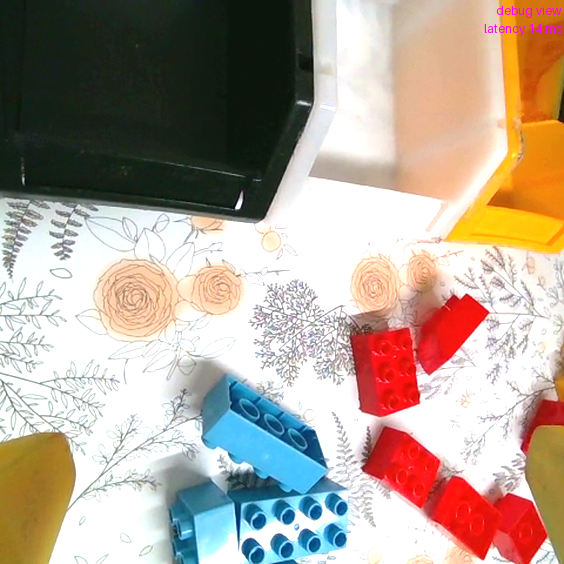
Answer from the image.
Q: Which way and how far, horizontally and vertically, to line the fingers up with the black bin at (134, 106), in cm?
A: 8.0 left, then 5.2 up
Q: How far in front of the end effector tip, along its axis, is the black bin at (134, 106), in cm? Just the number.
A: 17.3
